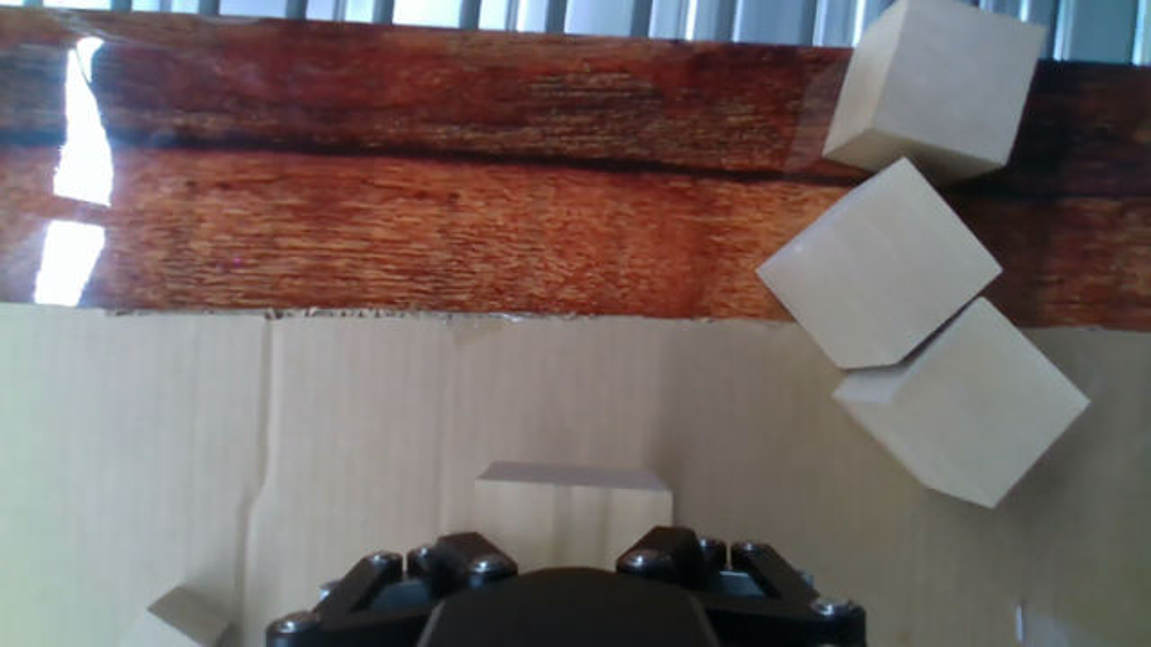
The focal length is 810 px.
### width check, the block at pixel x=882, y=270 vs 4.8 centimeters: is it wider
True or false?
true

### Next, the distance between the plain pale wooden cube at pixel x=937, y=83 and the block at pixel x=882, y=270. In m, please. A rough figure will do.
I'd say 0.08 meters.

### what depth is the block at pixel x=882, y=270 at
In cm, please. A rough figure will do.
Estimated at 32 centimeters.

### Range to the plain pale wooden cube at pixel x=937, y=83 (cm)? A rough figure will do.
That's 32 centimeters.

